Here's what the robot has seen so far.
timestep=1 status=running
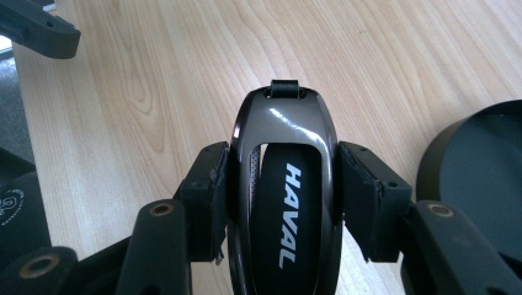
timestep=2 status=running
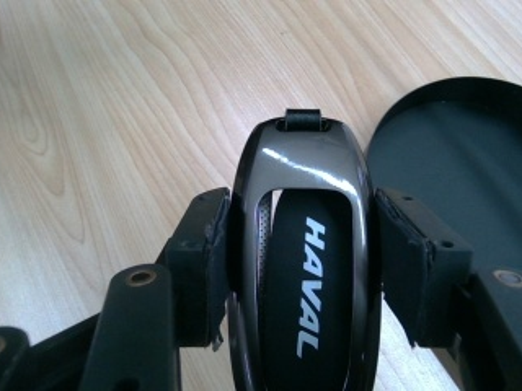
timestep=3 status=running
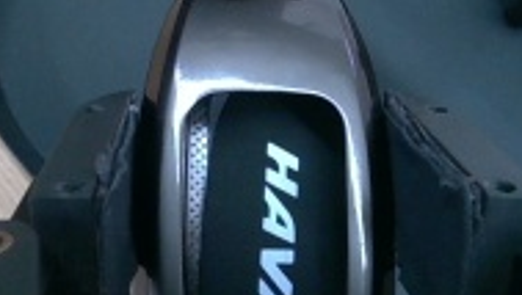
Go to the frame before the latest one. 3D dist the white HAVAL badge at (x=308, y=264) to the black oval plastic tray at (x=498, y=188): 22.2 cm
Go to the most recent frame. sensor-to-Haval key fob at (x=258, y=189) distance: 8.6 cm
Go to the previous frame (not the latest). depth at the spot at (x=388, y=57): 28.1 cm
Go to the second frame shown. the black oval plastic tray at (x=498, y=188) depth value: 24.1 cm
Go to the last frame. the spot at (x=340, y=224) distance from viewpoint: 8.6 cm
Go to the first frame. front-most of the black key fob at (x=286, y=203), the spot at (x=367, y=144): The black key fob at (x=286, y=203)
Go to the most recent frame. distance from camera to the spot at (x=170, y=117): 8.7 cm
